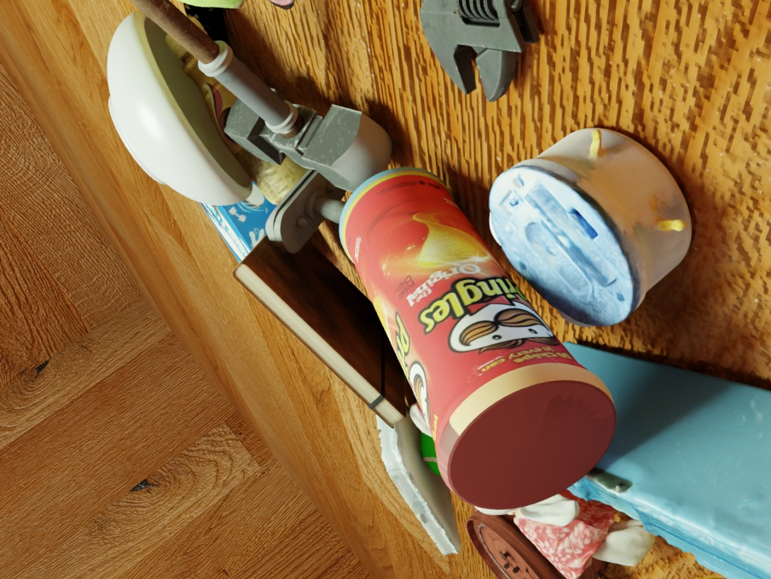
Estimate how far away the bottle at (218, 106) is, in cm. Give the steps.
Opposite edges: (165, 38), (302, 177)
Real size parallel to the image plane ~ 16.5 cm
Apparent size = sqrt((302 - 165)**2 + (177 - 38)**2) = 195 px
Focal length ~ 780 px
Depth = focal length * real size / apparent size = 780 * 16.5 / 195 = 66.0 cm
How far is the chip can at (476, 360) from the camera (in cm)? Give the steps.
Opposite edges: (344, 204), (571, 485)
Real size parallel to the image plane ~ 20.4 cm
Apparent size = sqrt((571 - 344)**2 + (485 - 204)**2) = 361 px
Depth = focal length * real size / apparent size = 780 * 20.4 / 361 = 44.1 cm
